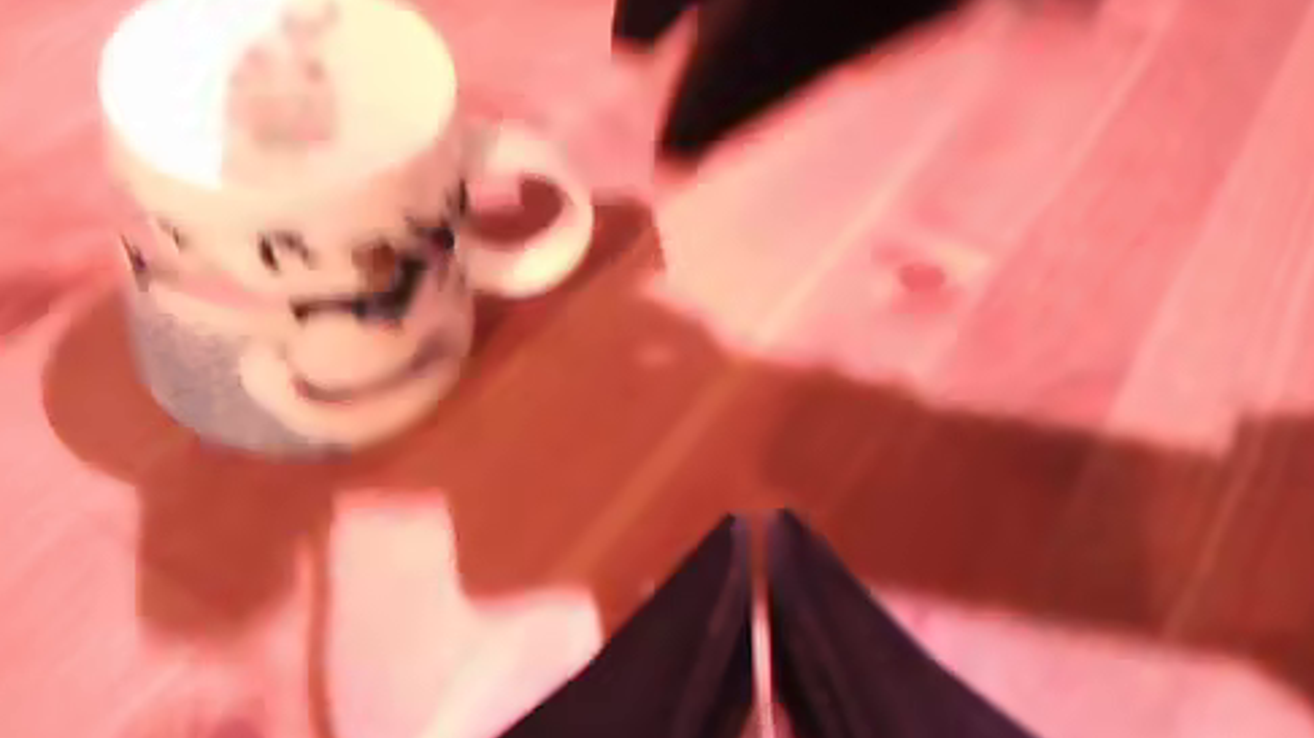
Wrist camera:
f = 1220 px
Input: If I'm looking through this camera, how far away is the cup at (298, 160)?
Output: ~0.241 m.
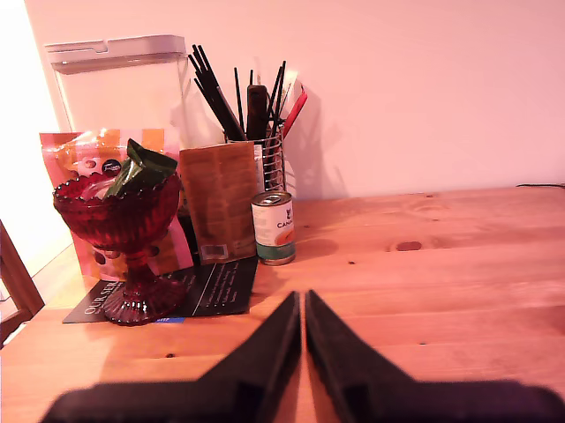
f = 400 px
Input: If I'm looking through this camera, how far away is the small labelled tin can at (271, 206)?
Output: ~0.483 m.
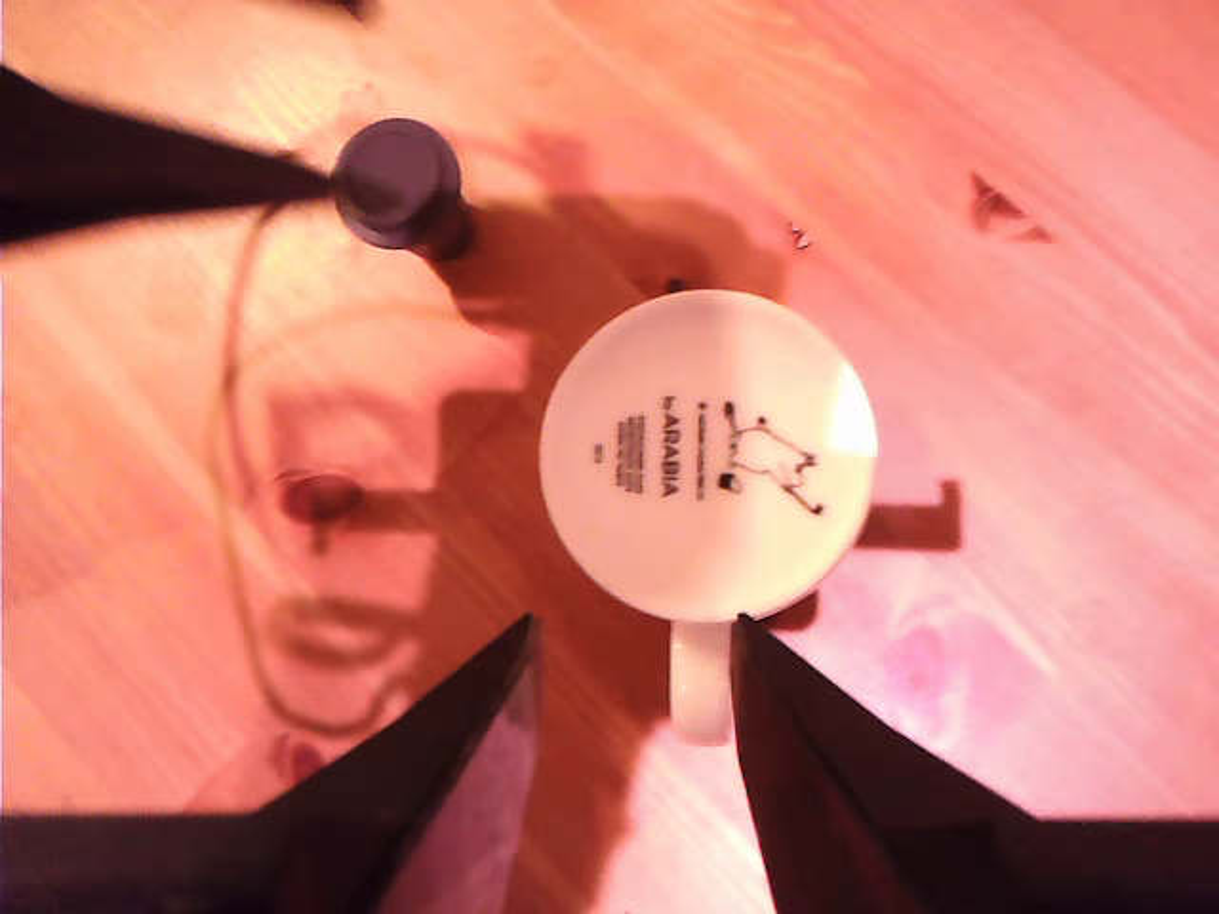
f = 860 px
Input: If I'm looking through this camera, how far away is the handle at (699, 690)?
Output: ~0.185 m.
